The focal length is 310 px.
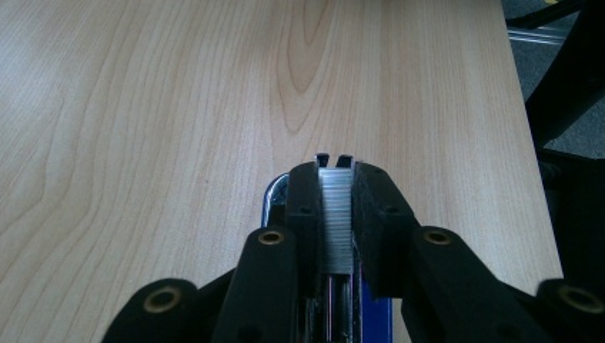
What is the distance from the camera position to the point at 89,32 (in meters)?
0.19

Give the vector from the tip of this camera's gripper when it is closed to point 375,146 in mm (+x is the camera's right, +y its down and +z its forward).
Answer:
(29, -20, 52)

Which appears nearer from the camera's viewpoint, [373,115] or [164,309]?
[164,309]

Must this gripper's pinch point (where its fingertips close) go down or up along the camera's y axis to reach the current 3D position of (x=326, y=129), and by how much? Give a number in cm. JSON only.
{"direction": "up", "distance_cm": 2.9}

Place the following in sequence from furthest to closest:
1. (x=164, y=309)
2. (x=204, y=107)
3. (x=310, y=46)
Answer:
(x=310, y=46), (x=204, y=107), (x=164, y=309)

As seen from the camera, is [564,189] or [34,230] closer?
[34,230]

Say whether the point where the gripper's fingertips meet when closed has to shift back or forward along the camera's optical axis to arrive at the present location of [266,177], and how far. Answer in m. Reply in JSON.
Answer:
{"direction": "forward", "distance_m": 0.043}

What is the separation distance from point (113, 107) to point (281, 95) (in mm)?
94

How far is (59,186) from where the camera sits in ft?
0.49

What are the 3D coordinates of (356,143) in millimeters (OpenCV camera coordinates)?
(29, -15, 165)

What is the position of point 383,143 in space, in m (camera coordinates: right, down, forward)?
(0.044, -0.015, 0.166)

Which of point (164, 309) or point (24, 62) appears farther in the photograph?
point (24, 62)

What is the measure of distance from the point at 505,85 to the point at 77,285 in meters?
0.25

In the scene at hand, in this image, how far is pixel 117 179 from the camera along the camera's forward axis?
0.501ft

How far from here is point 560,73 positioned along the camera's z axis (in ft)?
0.97

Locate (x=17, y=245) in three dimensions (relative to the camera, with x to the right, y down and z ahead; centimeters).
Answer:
(-12.8, 3.3, 13.8)

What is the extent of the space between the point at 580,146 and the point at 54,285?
1113mm

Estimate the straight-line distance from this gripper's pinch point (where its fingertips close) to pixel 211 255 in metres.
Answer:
0.07

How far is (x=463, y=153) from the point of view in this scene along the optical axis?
0.541ft

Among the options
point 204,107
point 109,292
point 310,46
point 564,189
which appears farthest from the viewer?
point 564,189

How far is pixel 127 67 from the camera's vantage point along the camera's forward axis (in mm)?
182

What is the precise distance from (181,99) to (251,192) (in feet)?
0.23

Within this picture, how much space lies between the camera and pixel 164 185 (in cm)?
15.2

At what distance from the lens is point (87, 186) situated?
0.15 m

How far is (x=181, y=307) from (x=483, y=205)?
14.9 cm

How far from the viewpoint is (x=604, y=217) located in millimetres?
197

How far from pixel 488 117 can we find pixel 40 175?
9.45 inches
